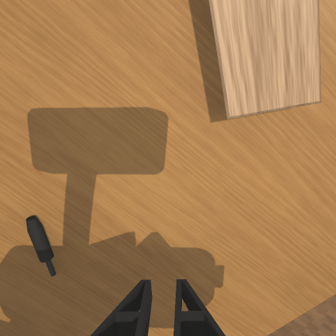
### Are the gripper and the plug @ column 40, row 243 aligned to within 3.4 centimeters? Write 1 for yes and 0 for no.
0

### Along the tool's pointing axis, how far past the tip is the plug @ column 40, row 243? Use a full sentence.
To be level with the plug @ column 40, row 243, the gripper must still advance 58 millimeters.

